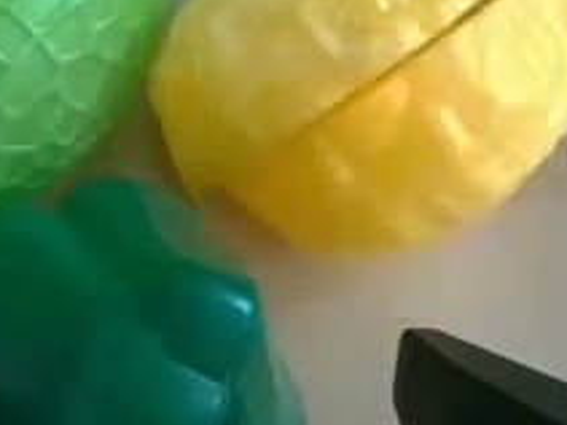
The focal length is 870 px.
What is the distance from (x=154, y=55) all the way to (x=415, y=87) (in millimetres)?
33

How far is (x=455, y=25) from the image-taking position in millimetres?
117

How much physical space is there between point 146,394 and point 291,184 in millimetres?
49

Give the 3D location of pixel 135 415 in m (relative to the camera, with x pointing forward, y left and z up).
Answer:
(0.077, 0.013, -0.018)

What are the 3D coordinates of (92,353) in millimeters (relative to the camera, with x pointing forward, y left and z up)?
(78, 17, -13)

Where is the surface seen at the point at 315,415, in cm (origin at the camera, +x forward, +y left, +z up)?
(13.2, -0.4, -3.0)

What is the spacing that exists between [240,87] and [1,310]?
0.157 ft

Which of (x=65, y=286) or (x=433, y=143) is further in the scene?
(x=433, y=143)

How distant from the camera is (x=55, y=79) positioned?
0.332 ft

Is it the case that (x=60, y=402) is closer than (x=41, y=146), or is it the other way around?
(x=60, y=402)

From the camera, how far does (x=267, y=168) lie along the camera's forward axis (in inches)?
4.72

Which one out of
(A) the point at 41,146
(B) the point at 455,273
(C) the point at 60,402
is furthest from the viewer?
(B) the point at 455,273

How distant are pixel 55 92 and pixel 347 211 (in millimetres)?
43

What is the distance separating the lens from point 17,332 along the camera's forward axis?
81 millimetres

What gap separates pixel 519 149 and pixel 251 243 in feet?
0.132

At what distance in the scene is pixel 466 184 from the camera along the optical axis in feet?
0.399

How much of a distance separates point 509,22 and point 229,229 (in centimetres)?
4.8

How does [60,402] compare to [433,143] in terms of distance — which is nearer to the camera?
[60,402]

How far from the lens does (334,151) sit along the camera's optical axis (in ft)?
0.384

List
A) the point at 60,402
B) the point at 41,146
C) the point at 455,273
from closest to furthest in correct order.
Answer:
the point at 60,402 < the point at 41,146 < the point at 455,273

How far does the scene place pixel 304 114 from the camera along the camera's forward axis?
0.115 metres

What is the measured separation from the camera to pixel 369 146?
11.7 centimetres

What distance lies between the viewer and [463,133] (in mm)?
119
